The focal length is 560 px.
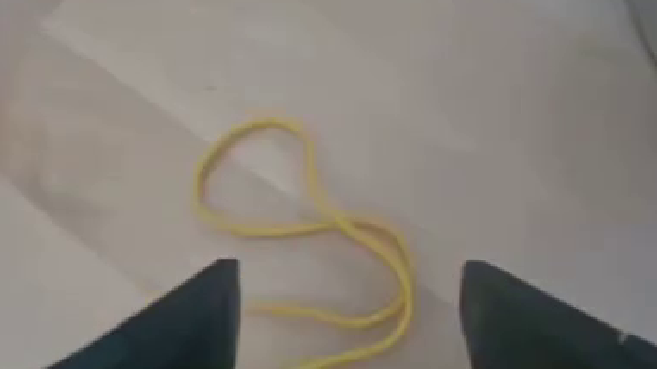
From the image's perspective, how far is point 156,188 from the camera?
17.2 centimetres

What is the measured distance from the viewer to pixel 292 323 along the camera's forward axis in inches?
6.24

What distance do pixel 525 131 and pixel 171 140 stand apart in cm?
10.9

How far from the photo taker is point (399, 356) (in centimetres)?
15.5

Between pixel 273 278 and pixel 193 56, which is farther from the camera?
pixel 193 56

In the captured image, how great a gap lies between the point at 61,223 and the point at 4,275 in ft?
0.076

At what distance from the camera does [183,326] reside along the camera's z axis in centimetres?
7.5

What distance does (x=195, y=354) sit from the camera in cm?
7.5

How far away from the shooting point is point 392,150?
0.567 ft

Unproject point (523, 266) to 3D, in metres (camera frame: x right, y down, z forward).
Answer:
(0.055, 0.023, 0.161)

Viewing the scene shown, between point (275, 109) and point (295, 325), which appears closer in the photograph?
point (295, 325)

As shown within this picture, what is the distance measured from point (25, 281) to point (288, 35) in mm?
114

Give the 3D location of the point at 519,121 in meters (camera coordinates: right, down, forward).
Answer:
(0.058, -0.019, 0.174)

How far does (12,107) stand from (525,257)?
169 mm

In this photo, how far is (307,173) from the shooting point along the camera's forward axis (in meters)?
0.171

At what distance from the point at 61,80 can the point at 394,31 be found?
0.367ft

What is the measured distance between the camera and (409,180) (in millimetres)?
170

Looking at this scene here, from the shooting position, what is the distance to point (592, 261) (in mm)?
161

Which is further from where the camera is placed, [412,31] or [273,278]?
[412,31]

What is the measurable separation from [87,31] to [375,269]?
12.7 centimetres

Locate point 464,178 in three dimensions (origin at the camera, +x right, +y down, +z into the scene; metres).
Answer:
(0.040, -0.002, 0.169)
